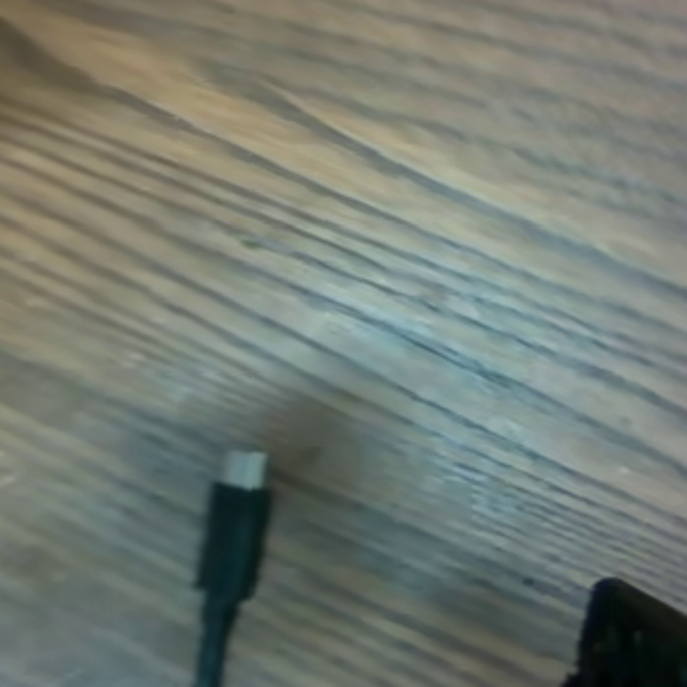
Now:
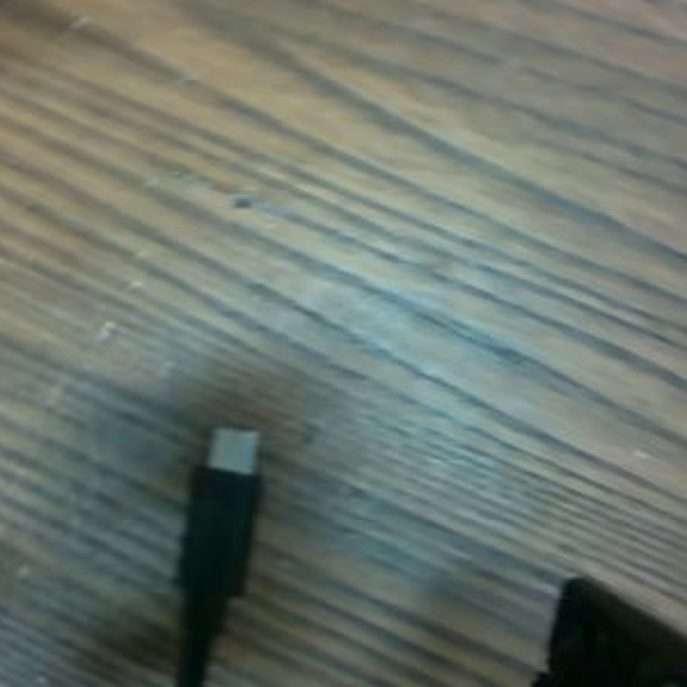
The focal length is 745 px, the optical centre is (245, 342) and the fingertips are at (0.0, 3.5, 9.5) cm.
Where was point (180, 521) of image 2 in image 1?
[197, 531]
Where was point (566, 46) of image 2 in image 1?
[552, 89]
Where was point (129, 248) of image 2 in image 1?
[149, 286]
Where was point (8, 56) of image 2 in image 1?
[41, 117]
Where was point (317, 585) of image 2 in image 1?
[320, 590]
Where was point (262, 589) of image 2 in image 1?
[271, 594]
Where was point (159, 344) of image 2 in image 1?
[177, 372]
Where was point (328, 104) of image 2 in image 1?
[328, 150]
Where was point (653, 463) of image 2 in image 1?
[636, 478]
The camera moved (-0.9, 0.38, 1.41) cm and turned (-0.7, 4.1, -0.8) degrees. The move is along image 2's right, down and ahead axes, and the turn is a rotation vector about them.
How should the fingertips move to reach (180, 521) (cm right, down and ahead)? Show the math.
In image 1: (197, 531)
Lens distortion: small
Without the rotation = (197, 531) rotated by (0.7, -4.1, 0.8) degrees = (141, 522)
Parallax in x = 141 - 180 = -39 px
Pixels from centre = 141 - 245 = -104 px
Depth = (focal length * move right - pixels from centre * move ahead) / parallax = (745 * (-0.9) - (-104) * 1.41) / (-39) = (-670.5 - (-146.64)) / (-39) = -523.86 / (-39) = 13.4 cm
Right of the camera = (x - centre x) * depth / focal length = (180 - 245) * 13.4 / 745 = -1.2 cm
Down from the camera = (y - centre y) * depth / focal length = (521 - 342) * 13.4 / 745 = 3.2 cm
Offset = (right, down, depth) - fingertips = (-1.2, 3.2, 13.4) - (0.0, 3.5, 9.5) = (-1.2, -0.3, 3.9) cm
Between the fingers? no
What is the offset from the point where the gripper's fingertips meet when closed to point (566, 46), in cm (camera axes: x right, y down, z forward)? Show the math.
In image 1: (552, 89)
Lens distortion: small
Without the rotation = (552, 89) rotated by (0.7, -4.1, 0.8) degrees = (496, 90)
Parallax in x = 496 - 566 = -70 px
Pixels from centre = 496 - 245 = 251 px
Depth = (focal length * move right - pixels from centre * move ahead) / parallax = (745 * (-0.9) - 251 * 1.41) / (-70) = (-670.5 - 353.91) / (-70) = -1024.41 / (-70) = 14.6 cm
Right of the camera = (x - centre x) * depth / focal length = (566 - 245) * 14.6 / 745 = 6.3 cm
Down from the camera = (y - centre y) * depth / focal length = (46 - 342) * 14.6 / 745 = -5.8 cm
Offset = (right, down, depth) - fingertips = (6.3, -5.8, 14.6) - (0.0, 3.5, 9.5) = (6.3, -9.3, 5.1) cm
Between the fingers? no
